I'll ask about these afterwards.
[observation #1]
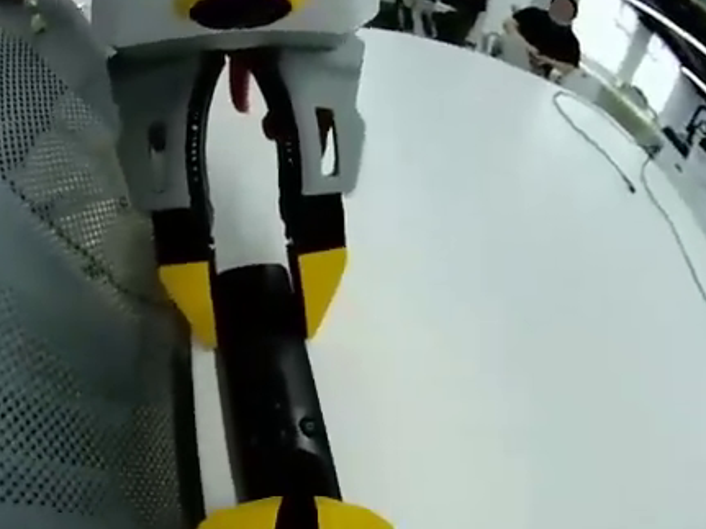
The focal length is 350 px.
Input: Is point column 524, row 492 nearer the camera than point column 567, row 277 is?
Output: Yes.
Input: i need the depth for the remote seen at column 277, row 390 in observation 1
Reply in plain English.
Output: Looking through the camera, the remote seen at column 277, row 390 in observation 1 is about 0.141 metres away.
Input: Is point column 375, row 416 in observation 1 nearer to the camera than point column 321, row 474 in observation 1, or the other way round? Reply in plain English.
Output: Between point column 321, row 474 in observation 1 and point column 375, row 416 in observation 1, the one closer to the camera is point column 321, row 474 in observation 1.
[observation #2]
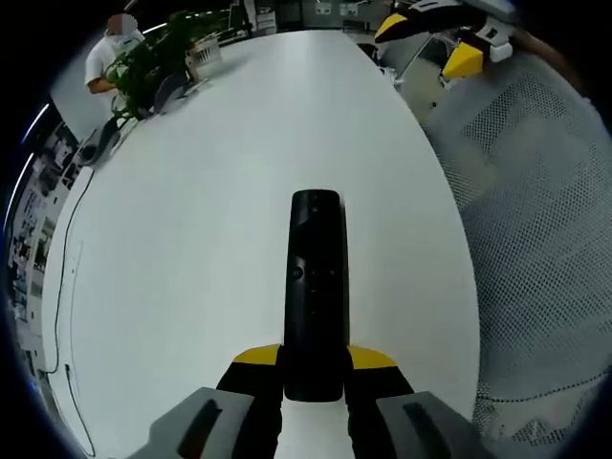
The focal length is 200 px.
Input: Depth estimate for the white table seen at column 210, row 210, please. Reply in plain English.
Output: The white table seen at column 210, row 210 appears at a camera distance of 0.175 metres.
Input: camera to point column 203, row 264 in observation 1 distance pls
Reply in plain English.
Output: Seen from the camera, point column 203, row 264 in observation 1 lies at a depth of 0.132 metres.
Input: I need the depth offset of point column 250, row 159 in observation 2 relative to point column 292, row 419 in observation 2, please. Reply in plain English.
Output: Seen from the camera, point column 250, row 159 in observation 2 lies further off than point column 292, row 419 in observation 2 by about 0.091 metres.
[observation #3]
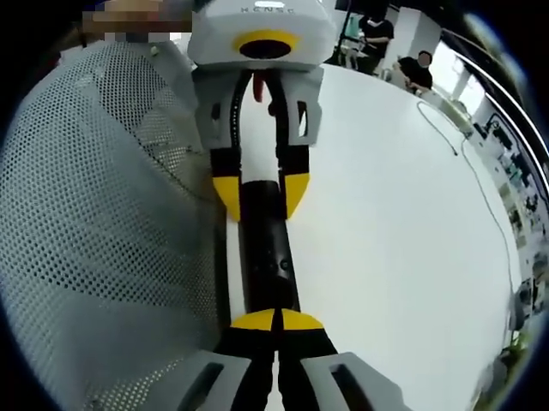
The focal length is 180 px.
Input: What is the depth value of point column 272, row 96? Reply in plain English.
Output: From the lens, point column 272, row 96 is about 0.113 metres away.
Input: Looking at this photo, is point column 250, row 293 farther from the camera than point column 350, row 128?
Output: No.
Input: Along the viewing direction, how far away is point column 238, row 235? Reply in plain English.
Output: Point column 238, row 235 lies at roughly 0.167 metres from the camera.
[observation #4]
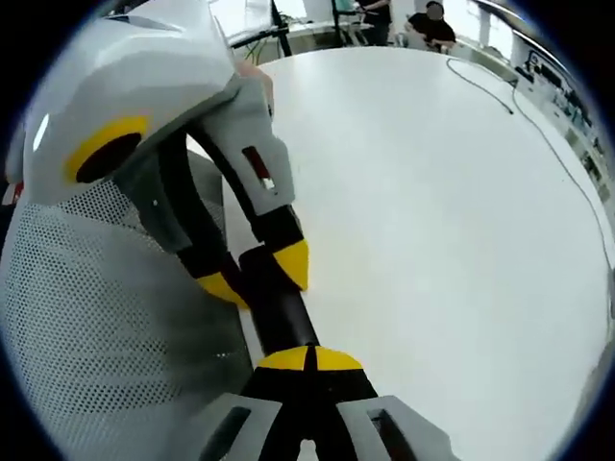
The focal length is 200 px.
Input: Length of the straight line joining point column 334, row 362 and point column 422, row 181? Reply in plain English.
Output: A straight line from point column 334, row 362 to point column 422, row 181 would be 0.179 metres long.
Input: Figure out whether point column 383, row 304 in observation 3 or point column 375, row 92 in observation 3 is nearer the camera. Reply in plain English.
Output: When point column 375, row 92 in observation 3 and point column 383, row 304 in observation 3 are compared by distance to the camera, the closer is point column 383, row 304 in observation 3.
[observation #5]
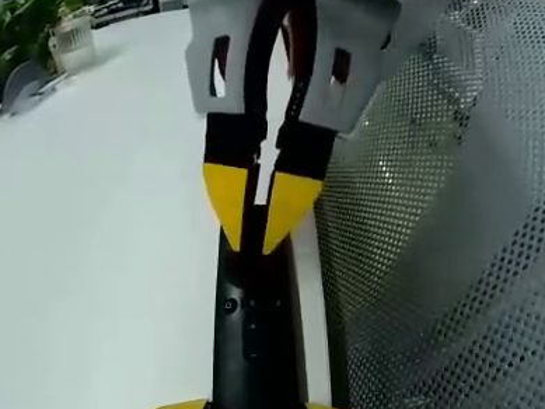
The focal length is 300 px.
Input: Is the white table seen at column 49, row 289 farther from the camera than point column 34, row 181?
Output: No.
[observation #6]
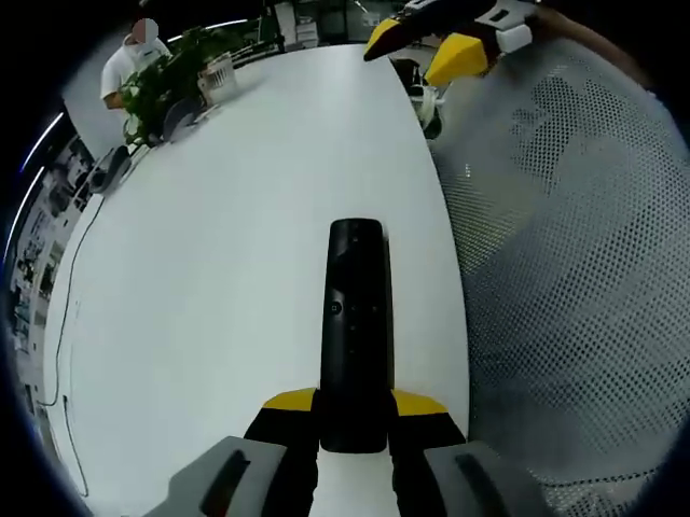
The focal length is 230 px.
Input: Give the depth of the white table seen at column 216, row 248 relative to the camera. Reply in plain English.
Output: The scene depth at the white table seen at column 216, row 248 is 0.180 metres.
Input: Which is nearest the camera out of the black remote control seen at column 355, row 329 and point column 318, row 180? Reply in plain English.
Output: Between point column 318, row 180 and the black remote control seen at column 355, row 329, the nearer to the camera turns out to be the black remote control seen at column 355, row 329.
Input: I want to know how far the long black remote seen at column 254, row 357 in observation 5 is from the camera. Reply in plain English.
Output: Measured from the camera, the long black remote seen at column 254, row 357 in observation 5 is 0.123 metres away.
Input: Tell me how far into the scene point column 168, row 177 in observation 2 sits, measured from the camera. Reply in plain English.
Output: The camera's distance to point column 168, row 177 in observation 2 comes out to 0.202 metres.
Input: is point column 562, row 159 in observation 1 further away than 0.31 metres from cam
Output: Yes.
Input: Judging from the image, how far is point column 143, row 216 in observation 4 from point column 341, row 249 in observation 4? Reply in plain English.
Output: The vector from point column 143, row 216 in observation 4 to point column 341, row 249 in observation 4 has a length of 0.141 metres.
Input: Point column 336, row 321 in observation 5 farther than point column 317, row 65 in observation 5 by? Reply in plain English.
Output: Along the optical axis, point column 336, row 321 in observation 5 is offset behind point column 317, row 65 in observation 5 by 0.043 metres.
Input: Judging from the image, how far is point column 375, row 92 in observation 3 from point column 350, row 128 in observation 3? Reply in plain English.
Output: The vector from point column 375, row 92 in observation 3 to point column 350, row 128 in observation 3 has a length of 0.327 metres.
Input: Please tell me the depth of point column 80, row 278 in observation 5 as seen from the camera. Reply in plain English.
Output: The scene depth at point column 80, row 278 in observation 5 is 0.156 metres.
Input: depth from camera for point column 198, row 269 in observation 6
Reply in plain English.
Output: Point column 198, row 269 in observation 6 is at a depth of 0.172 metres.
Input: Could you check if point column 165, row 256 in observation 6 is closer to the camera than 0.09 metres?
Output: No.
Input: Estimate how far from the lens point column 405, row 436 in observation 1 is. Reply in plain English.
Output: Judging by eye, point column 405, row 436 in observation 1 is 0.149 metres from the camera.
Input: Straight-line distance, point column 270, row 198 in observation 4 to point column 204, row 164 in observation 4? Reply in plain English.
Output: The actual distance between point column 270, row 198 in observation 4 and point column 204, row 164 in observation 4 is close to 0.174 metres.
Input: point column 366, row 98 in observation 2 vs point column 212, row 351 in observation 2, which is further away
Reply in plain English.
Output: Of point column 366, row 98 in observation 2 and point column 212, row 351 in observation 2, the more remote from the camera is point column 366, row 98 in observation 2.
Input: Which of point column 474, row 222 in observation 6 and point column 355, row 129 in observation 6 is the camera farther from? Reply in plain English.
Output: Between point column 474, row 222 in observation 6 and point column 355, row 129 in observation 6, the greater distance from the camera belongs to point column 355, row 129 in observation 6.
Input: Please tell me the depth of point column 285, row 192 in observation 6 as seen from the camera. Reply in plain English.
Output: Point column 285, row 192 in observation 6 has a depth from the camera of 0.202 metres.
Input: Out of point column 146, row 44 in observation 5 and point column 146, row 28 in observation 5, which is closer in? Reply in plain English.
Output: Between point column 146, row 44 in observation 5 and point column 146, row 28 in observation 5, the one closer to the camera is point column 146, row 44 in observation 5.
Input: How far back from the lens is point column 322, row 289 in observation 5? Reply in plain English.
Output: From where the picture was taken, point column 322, row 289 in observation 5 is about 0.165 metres away.
